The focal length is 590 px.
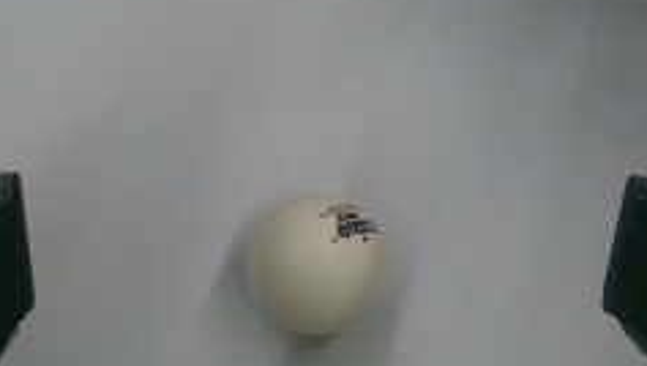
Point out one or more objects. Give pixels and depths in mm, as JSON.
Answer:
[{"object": "ball", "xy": [315, 266], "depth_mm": 157}]

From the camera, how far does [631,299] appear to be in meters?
0.087

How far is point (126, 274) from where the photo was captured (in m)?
0.192

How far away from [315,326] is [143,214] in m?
0.077

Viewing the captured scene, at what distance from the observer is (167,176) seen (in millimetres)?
209

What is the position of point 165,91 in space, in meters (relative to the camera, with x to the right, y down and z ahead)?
(-0.062, -0.036, 0.225)

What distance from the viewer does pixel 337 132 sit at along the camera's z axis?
0.726 feet

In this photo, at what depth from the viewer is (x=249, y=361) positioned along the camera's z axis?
18.2cm

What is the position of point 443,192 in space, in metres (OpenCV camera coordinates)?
(0.041, 0.003, 0.213)

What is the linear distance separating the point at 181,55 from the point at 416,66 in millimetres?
94

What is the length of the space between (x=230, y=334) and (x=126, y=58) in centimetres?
11.8

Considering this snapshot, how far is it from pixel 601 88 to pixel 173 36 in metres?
0.170

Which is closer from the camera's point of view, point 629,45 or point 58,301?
point 58,301

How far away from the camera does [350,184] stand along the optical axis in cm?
21.2

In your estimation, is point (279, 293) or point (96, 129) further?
point (96, 129)

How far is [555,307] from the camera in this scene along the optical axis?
19.7 centimetres

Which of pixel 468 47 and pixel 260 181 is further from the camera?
pixel 468 47

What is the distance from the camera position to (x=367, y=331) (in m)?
0.189
